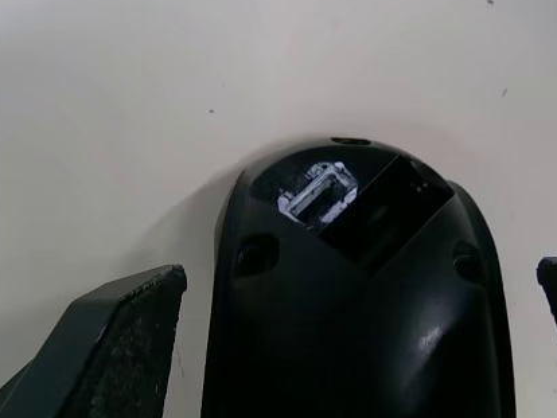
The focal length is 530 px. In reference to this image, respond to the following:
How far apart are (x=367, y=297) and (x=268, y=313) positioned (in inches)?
0.71

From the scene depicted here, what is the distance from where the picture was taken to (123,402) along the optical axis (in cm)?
7.5

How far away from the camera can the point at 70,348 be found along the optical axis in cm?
6.7

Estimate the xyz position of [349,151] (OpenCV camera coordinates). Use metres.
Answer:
(0.015, -0.012, 0.112)

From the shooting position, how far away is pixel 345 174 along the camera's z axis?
10.9 centimetres

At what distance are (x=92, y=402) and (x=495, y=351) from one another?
6.4 centimetres

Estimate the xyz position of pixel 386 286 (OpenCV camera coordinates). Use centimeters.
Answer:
(2.0, 1.4, 9.3)

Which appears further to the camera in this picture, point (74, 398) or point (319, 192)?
point (319, 192)

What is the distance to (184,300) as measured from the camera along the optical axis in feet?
0.415

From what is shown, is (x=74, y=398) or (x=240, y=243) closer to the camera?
(x=74, y=398)

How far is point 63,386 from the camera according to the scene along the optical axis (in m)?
0.061

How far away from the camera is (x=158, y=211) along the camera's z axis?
0.448ft

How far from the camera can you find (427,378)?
86 millimetres

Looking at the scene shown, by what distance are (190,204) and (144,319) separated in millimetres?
55

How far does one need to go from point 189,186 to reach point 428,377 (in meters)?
0.079

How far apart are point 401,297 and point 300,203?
2.7cm

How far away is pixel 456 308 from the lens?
9.1 centimetres

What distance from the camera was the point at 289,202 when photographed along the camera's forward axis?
104 mm

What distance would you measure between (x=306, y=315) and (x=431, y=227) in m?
0.031

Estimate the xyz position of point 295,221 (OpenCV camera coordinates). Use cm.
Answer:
(0.3, 0.2, 10.1)
